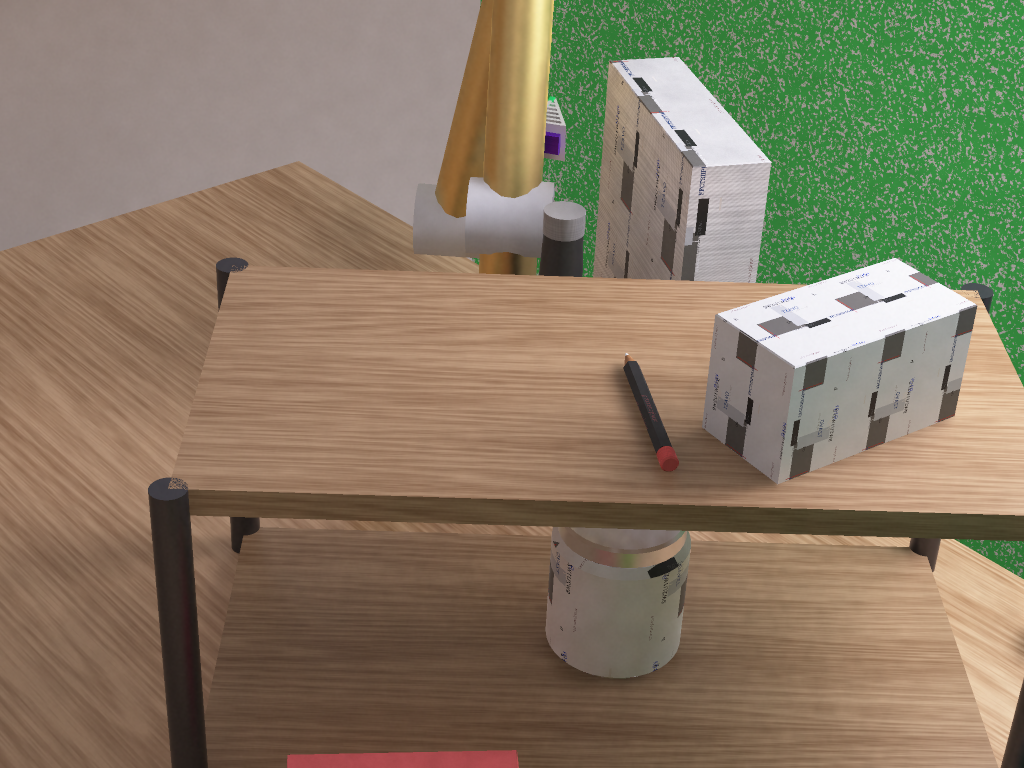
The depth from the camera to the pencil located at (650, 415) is 39 inches.
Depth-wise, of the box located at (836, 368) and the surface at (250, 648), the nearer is the box located at (836, 368).
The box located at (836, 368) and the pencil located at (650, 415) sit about 4 inches from each other.
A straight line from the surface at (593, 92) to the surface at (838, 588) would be 30 inches long.
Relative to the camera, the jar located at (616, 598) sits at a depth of 43 inches.
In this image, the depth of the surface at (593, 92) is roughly 72 inches.
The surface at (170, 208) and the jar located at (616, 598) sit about 32 inches from each other.
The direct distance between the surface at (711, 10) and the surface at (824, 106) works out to 6 inches.
